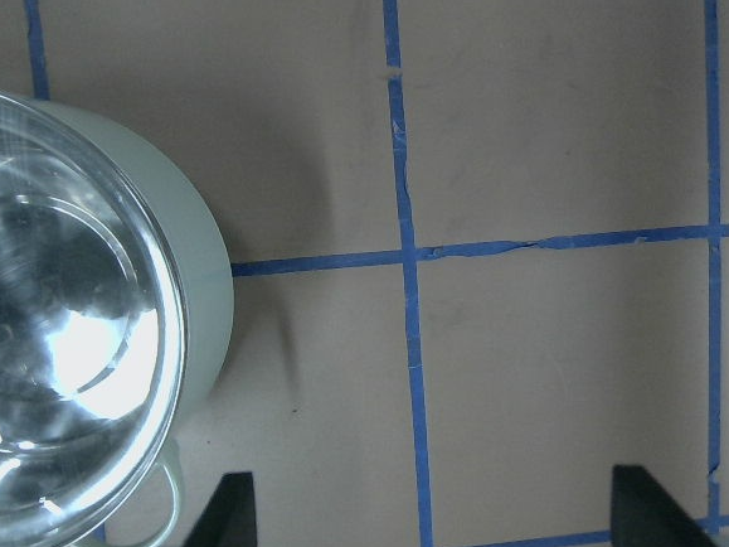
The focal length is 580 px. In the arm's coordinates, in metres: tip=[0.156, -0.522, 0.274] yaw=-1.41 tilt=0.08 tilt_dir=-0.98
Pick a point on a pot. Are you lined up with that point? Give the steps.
Pot: at (107, 295)
Going straight down, the gripper lands at: (377, 327)
Gap right in the image ≈ -0.176 m
Gap up in the image ≈ 0.032 m
Image right, in the arm's axes = (cos(yaw), sin(yaw)) = (cos(-1.41), sin(-1.41)) = (0.160, -0.987)
Image up, in the arm's axes = (-sin(yaw), cos(yaw)) = (0.987, 0.160)
Move = gap right × image right + gap up × image up = -0.176 × (0.160, -0.987) + 0.032 × (0.987, 0.160) = (0.003, 0.179) m
New position = tip + move = (0.156, -0.522) + (0.003, 0.179) = (0.159, -0.343) m
Distance to move = √(0.003² + 0.179²) = 0.179 m
Lined up (within 0.02 m)? 0.179 ≥ 0.02, so no
